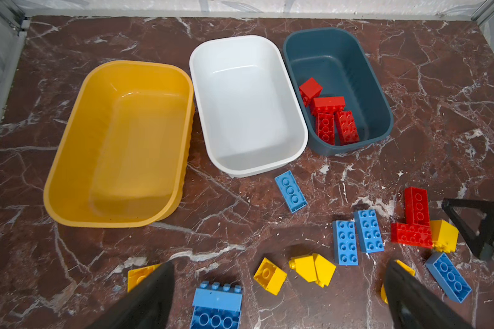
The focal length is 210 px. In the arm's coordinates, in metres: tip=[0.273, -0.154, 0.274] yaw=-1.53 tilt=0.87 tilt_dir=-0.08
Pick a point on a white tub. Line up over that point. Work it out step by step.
White tub: pixel (245, 104)
Where the gripper would land: (253, 256)
Error right in the image ≈ -0.025 m
Error up in the image ≈ 0.261 m
Image right, in the arm's axes = (cos(yaw), sin(yaw)) = (cos(-1.53), sin(-1.53)) = (0.041, -0.999)
Image up, in the arm's axes = (-sin(yaw), cos(yaw)) = (0.999, 0.041)
Move = error right × image right + error up × image up = -0.025 × (0.041, -0.999) + 0.261 × (0.999, 0.041) = (0.260, 0.036) m
Target = tip + move = (0.273, -0.154) + (0.260, 0.036) = (0.533, -0.118) m
Length of the move = √(0.260² + 0.036²) = 0.262 m
Lined up to begin with (within 0.02 m)? 0.262 ≥ 0.02, so no
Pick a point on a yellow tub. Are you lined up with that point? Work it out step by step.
Yellow tub: pixel (131, 137)
Where the gripper would land: (253, 256)
Error right in the image ≈ -0.220 m
Error up in the image ≈ 0.182 m
Image right, in the arm's axes = (cos(yaw), sin(yaw)) = (cos(-1.53), sin(-1.53)) = (0.041, -0.999)
Image up, in the arm's axes = (-sin(yaw), cos(yaw)) = (0.999, 0.041)
Move = error right × image right + error up × image up = -0.220 × (0.041, -0.999) + 0.182 × (0.999, 0.041) = (0.173, 0.227) m
Target = tip + move = (0.273, -0.154) + (0.173, 0.227) = (0.446, 0.073) m
Length of the move = √(0.173² + 0.227²) = 0.285 m
Lined up (within 0.02 m)? 0.285 ≥ 0.02, so no
